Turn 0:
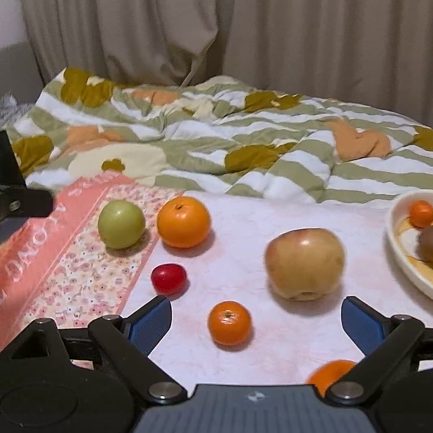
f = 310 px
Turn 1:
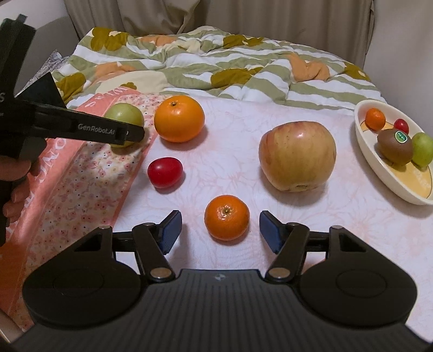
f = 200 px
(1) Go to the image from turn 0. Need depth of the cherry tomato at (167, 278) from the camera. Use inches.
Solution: About 11.0 inches.
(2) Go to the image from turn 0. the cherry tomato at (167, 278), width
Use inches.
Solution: Around 1.4 inches across.
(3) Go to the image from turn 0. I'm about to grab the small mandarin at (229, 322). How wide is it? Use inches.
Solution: The small mandarin at (229, 322): about 1.5 inches.
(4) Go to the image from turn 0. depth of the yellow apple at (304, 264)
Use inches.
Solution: 9.9 inches.
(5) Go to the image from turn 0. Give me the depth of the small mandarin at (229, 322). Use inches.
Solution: 9.5 inches from the camera.
